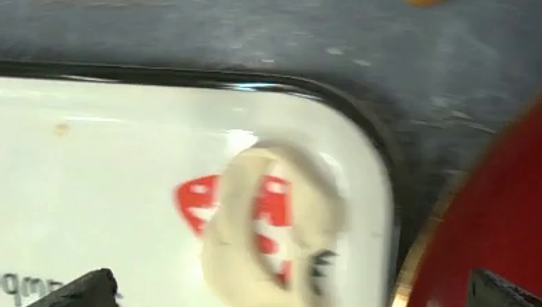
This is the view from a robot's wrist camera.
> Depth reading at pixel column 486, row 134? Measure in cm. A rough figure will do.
Pixel column 486, row 134 lies at roughly 20 cm from the camera.
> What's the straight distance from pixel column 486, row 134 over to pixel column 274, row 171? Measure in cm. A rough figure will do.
Taking depth into account, pixel column 486, row 134 and pixel column 274, row 171 are 8 cm apart.
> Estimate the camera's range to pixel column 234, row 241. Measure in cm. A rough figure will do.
The camera depth at pixel column 234, row 241 is 23 cm.
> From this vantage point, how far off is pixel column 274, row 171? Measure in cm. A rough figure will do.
The camera is separated from pixel column 274, row 171 by 22 cm.
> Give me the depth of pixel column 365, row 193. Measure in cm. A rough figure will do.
Pixel column 365, row 193 has a depth from the camera of 21 cm.
